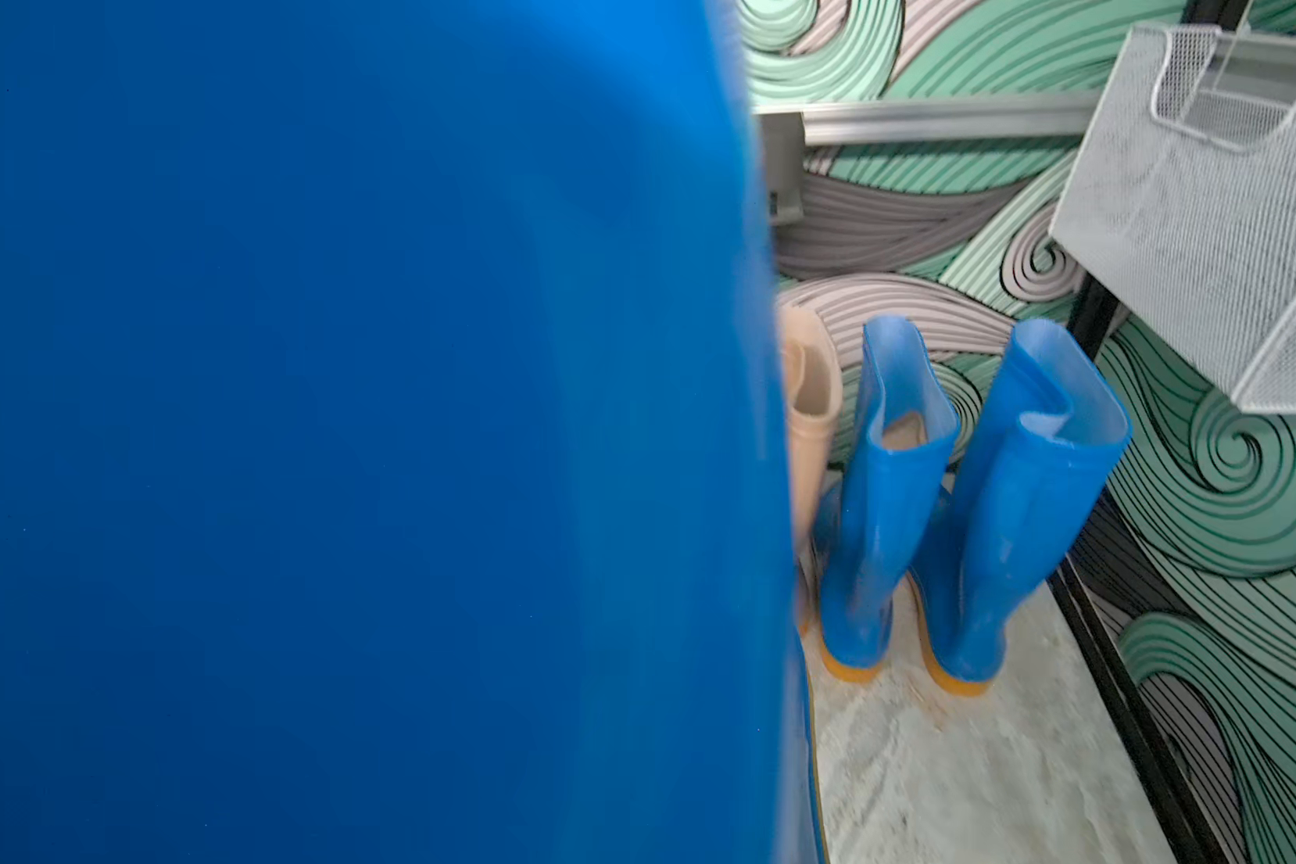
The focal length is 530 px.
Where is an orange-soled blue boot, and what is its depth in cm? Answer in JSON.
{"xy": [1052, 432], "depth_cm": 32.2}
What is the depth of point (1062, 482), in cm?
32.4
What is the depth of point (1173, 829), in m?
0.412
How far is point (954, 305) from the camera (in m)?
0.613
